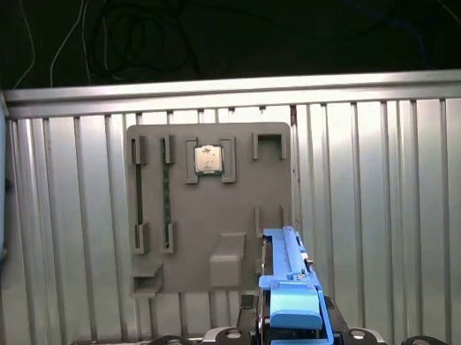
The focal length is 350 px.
### Of the disk and the ribbed metal table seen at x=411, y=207, which is a longer way from the camera?
the ribbed metal table

### Teleop here, how wide is the processor chip so I can set the jaws in millimeters?
34 mm

### If I'm looking through this camera, how far away is the grey parts tray in millimeters?
449 mm

